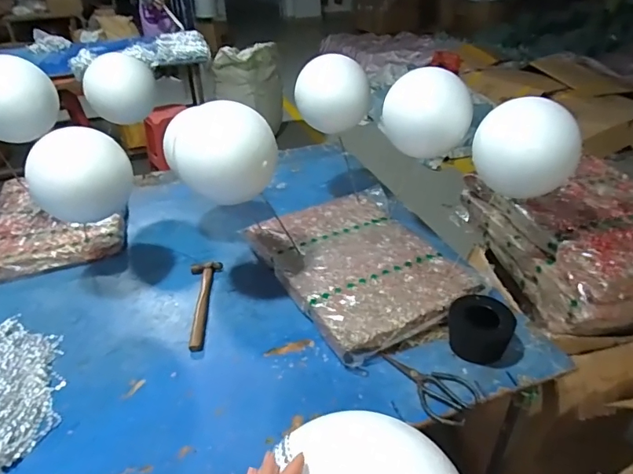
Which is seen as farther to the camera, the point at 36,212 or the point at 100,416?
the point at 36,212

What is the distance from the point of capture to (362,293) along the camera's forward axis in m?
0.948

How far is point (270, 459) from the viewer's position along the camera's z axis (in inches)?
14.15

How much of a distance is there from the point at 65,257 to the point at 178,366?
51.7cm

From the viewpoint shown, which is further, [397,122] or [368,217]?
[368,217]

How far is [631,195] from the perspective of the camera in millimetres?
1114

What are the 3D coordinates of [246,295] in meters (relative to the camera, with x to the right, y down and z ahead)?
(-0.161, 0.136, 1.064)

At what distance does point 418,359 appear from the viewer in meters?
0.870

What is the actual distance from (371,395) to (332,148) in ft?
3.909

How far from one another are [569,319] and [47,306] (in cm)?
114.8

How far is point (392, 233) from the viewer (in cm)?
116.0

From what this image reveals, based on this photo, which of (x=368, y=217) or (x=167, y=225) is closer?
(x=368, y=217)

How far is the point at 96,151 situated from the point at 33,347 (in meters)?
0.420

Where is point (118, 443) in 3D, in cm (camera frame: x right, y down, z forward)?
(-32.4, 34.0, 75.4)

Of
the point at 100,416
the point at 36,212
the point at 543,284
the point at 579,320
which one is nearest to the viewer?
the point at 100,416

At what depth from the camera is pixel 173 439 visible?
75.1cm

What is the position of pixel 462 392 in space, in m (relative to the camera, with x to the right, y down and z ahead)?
(0.250, 0.267, 0.786)

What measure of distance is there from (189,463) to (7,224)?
0.971 metres

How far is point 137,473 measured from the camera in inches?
27.79

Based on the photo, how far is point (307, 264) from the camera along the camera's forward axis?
3.480ft

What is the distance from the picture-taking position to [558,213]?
1.058 metres

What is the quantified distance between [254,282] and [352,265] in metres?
0.248

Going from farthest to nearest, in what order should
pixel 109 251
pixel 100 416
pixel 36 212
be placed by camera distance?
pixel 36 212, pixel 109 251, pixel 100 416
